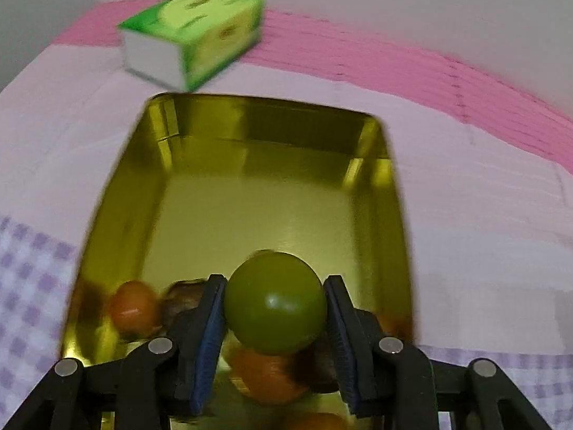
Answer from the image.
The real width of the round green fruit is roughly 33 millimetres.
Given the gold tin tray and the round green fruit, the farther one from the lens is the gold tin tray.
From the lens, the green tissue box is about 251 millimetres away.
